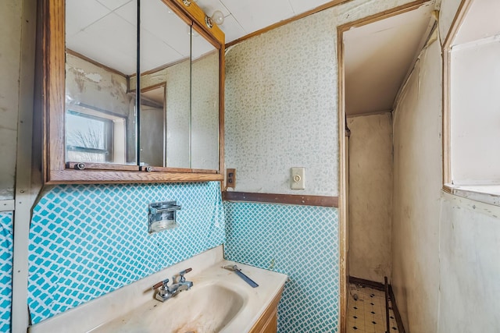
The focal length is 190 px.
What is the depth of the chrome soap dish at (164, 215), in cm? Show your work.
Edge pixels: (148, 208), (181, 208)
Physical size ≈ 15.2 cm
Apparent size = 181 - 148 = 33 px
Distance from the camera = focal length * physical size / apparent size = 190 * 15.2 / 33 = 87.5 cm
